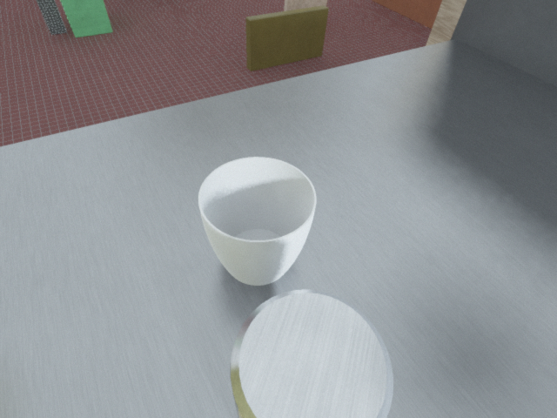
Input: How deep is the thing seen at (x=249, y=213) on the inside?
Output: 8 cm
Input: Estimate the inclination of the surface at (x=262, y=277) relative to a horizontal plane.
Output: 77°
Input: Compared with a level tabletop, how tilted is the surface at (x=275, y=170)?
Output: 88°
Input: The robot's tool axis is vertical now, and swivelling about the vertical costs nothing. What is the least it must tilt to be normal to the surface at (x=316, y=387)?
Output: 0°
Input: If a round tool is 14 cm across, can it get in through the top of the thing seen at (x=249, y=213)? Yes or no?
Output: No
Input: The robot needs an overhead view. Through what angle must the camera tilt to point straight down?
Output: 42°
